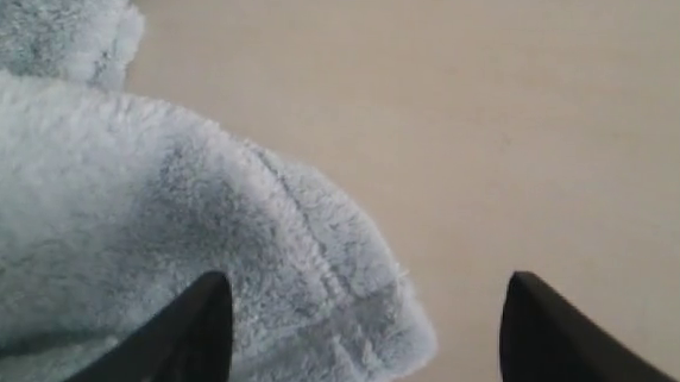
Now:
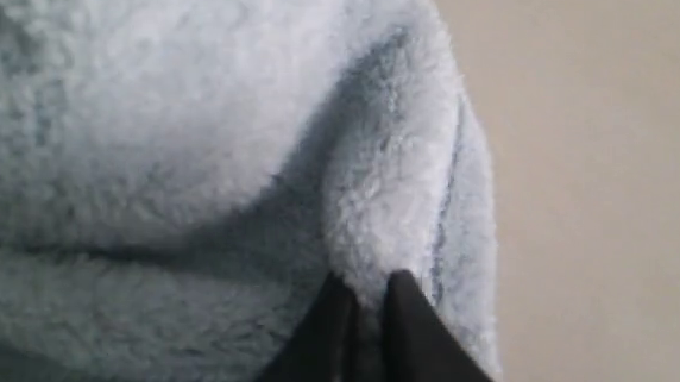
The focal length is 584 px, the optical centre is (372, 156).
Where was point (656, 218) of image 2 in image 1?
[427, 192]
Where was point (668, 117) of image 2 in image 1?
[416, 108]
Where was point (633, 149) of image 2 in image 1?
[394, 143]
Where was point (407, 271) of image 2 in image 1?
moved
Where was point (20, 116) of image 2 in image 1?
out of view
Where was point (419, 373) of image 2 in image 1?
on the gripper
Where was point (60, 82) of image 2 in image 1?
out of view
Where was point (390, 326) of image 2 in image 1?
on the gripper
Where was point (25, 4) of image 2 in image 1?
out of view
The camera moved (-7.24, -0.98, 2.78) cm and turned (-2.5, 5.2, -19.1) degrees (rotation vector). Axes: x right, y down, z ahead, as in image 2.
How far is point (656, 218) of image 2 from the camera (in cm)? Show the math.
Same point in image 1: (427, 192)
Lens distortion: small
Corrected for the turn = (427, 192) rotated by (2.5, -5.2, 19.1) degrees = (364, 174)
Shift in x = 364 − 656 = -292 px
Pixels from centre = 364 − 372 = -8 px
Depth = (focal length × move right − pixels from centre × move ahead) / shift = (584 × (-7.24) − (-8) × 2.78) / (-292) = (-4228.16 − (-22.24)) / (-292) = -4205.92 / (-292) = 14.4 cm
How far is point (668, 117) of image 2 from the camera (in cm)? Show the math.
Same point in image 1: (416, 108)
Lens distortion: small
Corrected for the turn = (416, 108) rotated by (2.5, -5.2, 19.1) degrees = (381, 91)
Shift in x = 381 − 668 = -287 px
Pixels from centre = 381 − 372 = 9 px
Depth = (focal length × move right − pixels from centre × move ahead) / shift = (584 × (-7.24) − 9 × 2.78) / (-287) = (-4228.16 − 25.02) / (-287) = -4253.18 / (-287) = 14.8 cm
